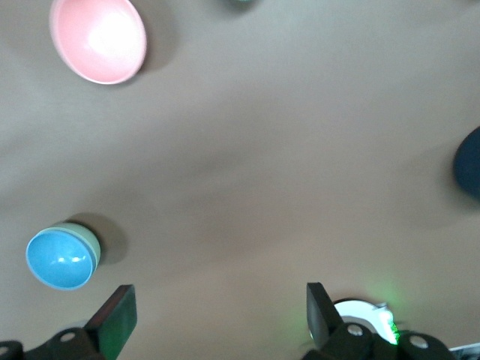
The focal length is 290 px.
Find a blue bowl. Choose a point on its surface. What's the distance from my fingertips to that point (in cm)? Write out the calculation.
Where the fingertips would meet: at (222, 286), depth ≈ 16.4 cm
Blue bowl: at (61, 258), depth ≈ 61.1 cm
Ahead = object depth − fingertip depth = 61.1 − 16.4 = 44.7 cm
Right of the fingertips ≈ -37.3 cm
Down from the fingertips ≈ 10.4 cm
Distance = √(ahead² + right² + down²) = √(44.7² + (-37.3)² + 10.4²) = 59.1 cm
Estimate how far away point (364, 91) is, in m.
0.48
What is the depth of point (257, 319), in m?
0.71
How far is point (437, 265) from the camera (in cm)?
61.6
